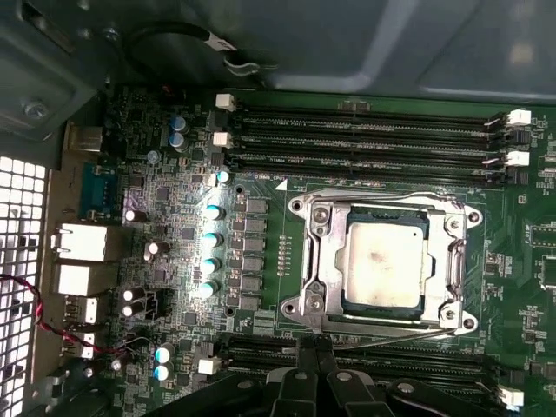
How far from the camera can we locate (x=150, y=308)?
18.2cm

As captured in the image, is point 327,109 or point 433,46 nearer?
point 433,46

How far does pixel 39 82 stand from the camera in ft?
0.400

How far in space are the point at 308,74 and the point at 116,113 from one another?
4.32 inches

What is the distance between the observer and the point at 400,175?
18.4 cm

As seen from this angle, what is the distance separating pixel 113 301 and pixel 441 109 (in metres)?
0.208

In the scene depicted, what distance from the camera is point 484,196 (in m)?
0.183

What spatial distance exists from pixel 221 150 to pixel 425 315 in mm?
135

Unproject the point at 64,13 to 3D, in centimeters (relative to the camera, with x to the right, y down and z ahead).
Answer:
(-7.5, -7.1, 12.0)

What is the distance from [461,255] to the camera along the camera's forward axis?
176 millimetres

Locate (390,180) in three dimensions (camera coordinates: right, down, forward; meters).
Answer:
(0.061, -0.019, 0.184)

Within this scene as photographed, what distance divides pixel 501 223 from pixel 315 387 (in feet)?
0.468

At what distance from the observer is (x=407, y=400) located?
98mm

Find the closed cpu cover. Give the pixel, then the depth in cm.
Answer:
(318, 251), 18.1 cm

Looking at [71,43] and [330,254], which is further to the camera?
[330,254]

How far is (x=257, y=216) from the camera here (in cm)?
18.7

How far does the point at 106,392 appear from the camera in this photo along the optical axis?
189 millimetres
